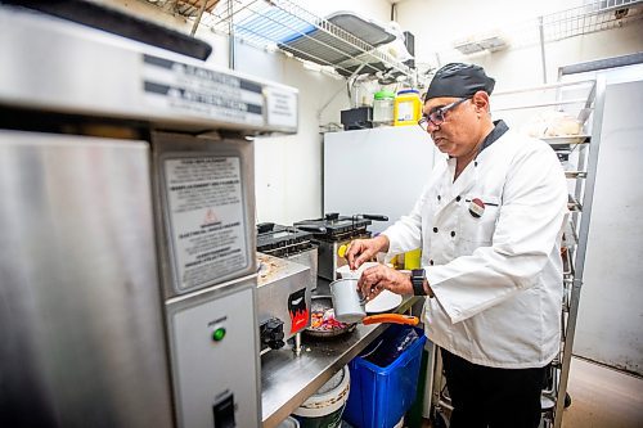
What would the stainless steel panel at (x=174, y=225) measure tip to tip, in inches? Answer in JSON. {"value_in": 8.3}
How long is it, the eyeglasses, in inches? Answer in JSON. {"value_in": 7.0}
If I'm looking through this camera, how far away is the black cap, in inches? Answer in JSON. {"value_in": 43.5}
Which is nearer in depth, the eyeglasses or the blue recycling bin at (x=385, y=382)? Answer in JSON. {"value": "eyeglasses"}
What depth does the camera see the stainless steel panel at (x=174, y=225) at, in inches? Answer in JSON. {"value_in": 19.6}
What's the minimum gripper opening that fits around the stainless steel panel at (x=174, y=225), in inches? Answer in JSON. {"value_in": 5.3}
